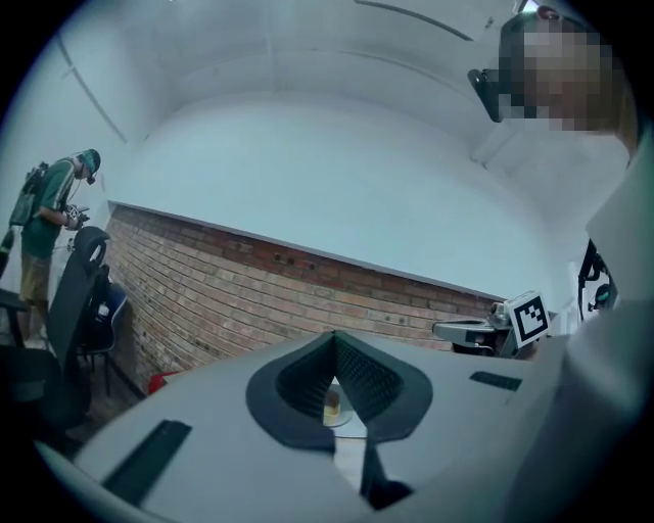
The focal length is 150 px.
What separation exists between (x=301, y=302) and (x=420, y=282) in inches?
26.85

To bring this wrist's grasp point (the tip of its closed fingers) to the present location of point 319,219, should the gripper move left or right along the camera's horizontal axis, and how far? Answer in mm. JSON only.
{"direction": "left", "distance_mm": 51}

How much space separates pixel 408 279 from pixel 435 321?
1.023 feet

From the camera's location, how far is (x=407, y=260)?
70.0cm

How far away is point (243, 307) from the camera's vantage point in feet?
2.364

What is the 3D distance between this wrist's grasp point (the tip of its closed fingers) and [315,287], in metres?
0.679

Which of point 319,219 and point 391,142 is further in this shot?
point 391,142

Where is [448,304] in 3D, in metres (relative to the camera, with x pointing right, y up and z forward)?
(0.745, -0.289, 0.798)

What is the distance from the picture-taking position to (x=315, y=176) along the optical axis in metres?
0.801

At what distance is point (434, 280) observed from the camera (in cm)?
69.4

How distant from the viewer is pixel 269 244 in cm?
82.6

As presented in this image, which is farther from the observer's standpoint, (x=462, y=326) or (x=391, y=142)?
(x=391, y=142)

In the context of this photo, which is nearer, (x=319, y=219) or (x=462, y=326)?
(x=462, y=326)

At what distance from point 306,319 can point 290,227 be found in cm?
45.5

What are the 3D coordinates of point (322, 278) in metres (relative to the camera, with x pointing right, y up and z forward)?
(-0.030, -0.103, 0.794)

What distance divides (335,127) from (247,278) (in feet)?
4.004

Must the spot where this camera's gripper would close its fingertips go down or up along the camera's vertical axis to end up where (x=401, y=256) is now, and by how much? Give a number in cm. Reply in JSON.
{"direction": "up", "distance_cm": 6.2}

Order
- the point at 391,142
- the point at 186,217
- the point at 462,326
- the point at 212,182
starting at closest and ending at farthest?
1. the point at 462,326
2. the point at 186,217
3. the point at 212,182
4. the point at 391,142

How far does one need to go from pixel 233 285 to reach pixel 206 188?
2.020 feet

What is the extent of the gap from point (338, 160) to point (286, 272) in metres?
0.728

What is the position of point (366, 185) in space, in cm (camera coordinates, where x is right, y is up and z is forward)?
(21.4, 41.3, 80.6)

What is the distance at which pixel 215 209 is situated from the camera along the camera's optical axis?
711mm

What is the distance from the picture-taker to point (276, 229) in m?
0.701

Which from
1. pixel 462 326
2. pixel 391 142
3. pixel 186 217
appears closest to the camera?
pixel 462 326

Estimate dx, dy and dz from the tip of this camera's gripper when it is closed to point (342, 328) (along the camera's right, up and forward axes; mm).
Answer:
(65, -295, 618)

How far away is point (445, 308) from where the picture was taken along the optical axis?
0.789 m

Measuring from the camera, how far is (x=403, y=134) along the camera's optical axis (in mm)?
1012
